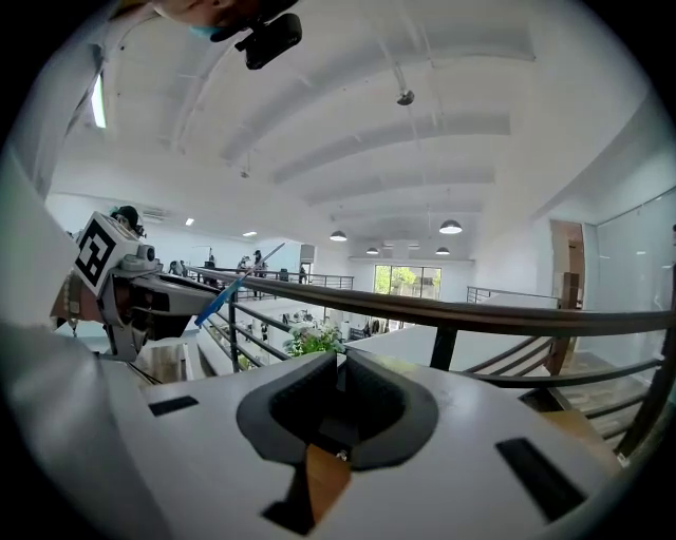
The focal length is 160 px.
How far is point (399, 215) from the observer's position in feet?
17.50

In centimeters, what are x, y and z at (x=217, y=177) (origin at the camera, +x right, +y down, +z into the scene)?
(-358.8, -268.3, 358.2)

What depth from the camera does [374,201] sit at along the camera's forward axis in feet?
17.07

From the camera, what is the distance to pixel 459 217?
4.76 m

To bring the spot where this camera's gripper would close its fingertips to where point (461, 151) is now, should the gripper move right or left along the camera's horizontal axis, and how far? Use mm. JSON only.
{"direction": "right", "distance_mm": 2792}

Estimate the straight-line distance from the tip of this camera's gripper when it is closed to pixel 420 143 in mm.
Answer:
4316

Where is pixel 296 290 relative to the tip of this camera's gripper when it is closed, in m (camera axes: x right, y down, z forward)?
(-0.218, 0.061, 0.700)

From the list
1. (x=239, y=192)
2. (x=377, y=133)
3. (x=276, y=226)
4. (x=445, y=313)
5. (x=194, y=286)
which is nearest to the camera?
(x=194, y=286)

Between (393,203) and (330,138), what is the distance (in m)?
2.99

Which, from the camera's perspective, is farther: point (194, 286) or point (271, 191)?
point (271, 191)

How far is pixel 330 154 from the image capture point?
354.7 centimetres

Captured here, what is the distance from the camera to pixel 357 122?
256.6 centimetres

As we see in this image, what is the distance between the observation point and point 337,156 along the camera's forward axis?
3.58m

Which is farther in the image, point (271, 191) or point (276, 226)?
point (276, 226)

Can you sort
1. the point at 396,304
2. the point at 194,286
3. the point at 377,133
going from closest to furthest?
the point at 194,286
the point at 396,304
the point at 377,133

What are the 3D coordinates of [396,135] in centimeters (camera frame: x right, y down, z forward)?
(125.2, -292.1, 274.3)

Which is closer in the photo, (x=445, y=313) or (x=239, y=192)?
(x=445, y=313)

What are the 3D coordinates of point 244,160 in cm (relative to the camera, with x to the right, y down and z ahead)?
(-247.5, -282.8, 329.8)

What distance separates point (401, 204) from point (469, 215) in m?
2.53

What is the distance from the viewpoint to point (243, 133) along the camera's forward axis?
8.219 ft

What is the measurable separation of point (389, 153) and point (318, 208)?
11.279 feet

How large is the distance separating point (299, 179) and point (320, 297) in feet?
16.33

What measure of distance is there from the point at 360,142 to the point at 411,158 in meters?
1.31

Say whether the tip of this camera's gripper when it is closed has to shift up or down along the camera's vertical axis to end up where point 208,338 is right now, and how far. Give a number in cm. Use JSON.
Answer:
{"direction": "down", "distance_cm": 96.5}

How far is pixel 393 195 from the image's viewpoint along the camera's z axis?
4722 mm

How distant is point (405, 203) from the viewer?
4944 millimetres

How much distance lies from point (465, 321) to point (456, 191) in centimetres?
523.4
